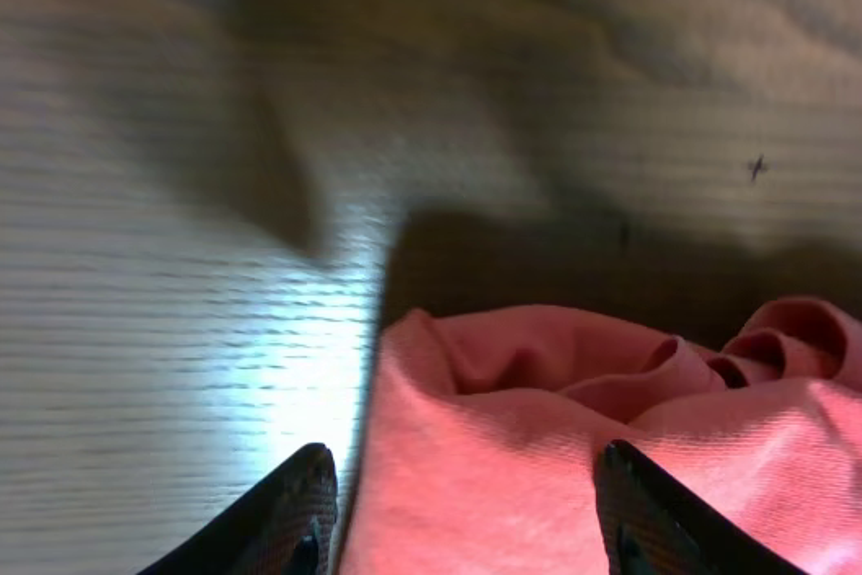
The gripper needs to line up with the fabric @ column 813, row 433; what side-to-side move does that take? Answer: Just about 7.1 centimetres to the right.
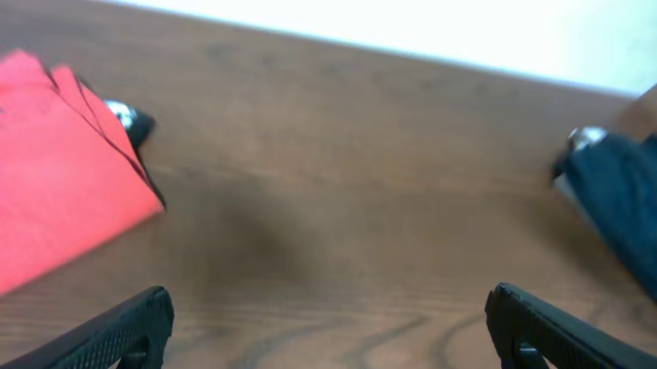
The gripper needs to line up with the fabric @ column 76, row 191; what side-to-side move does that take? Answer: Just about 24.4 centimetres to the left.
